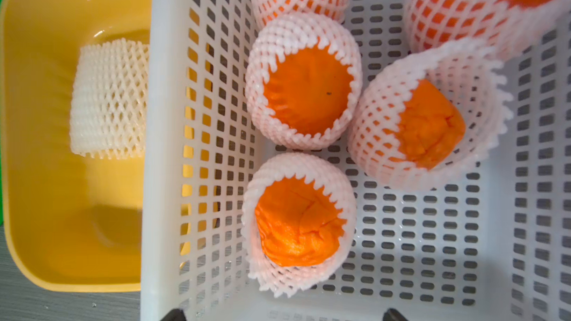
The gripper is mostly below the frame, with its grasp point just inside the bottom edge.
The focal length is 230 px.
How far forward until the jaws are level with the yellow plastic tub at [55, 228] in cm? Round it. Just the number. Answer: 11
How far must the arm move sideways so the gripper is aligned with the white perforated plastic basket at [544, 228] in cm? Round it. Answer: 17 to the right
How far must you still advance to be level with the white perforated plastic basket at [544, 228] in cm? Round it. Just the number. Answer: 7
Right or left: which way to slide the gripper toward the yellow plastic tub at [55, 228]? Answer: left
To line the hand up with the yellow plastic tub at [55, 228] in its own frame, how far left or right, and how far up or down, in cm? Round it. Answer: 21 to the left, then 4 down
